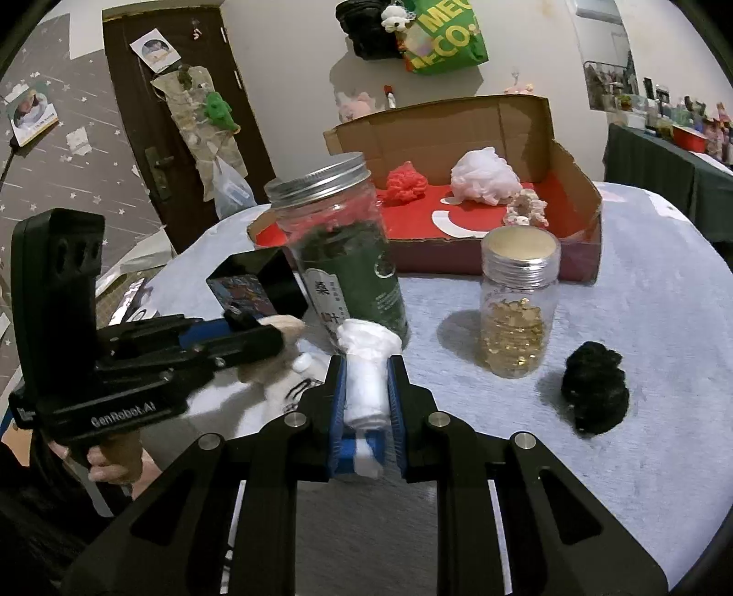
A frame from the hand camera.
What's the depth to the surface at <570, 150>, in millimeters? around 877 millimeters
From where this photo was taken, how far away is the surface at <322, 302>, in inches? around 6.2 inches
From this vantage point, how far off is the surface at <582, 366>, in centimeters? around 10.0 centimeters
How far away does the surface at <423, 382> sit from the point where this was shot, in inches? around 6.3 inches
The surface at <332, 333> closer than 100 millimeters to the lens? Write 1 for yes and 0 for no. 0
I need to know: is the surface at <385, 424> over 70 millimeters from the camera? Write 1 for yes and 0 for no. 1
